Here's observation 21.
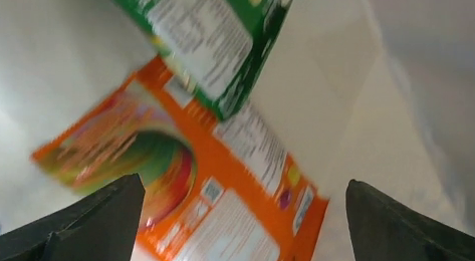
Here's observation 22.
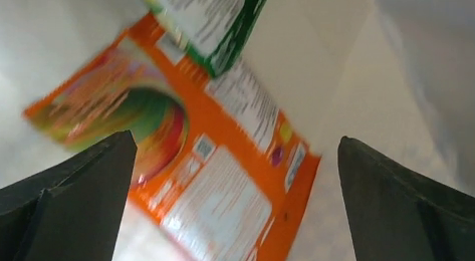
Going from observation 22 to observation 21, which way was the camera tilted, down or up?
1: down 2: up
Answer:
2: up
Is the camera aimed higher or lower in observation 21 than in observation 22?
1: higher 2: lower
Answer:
1: higher
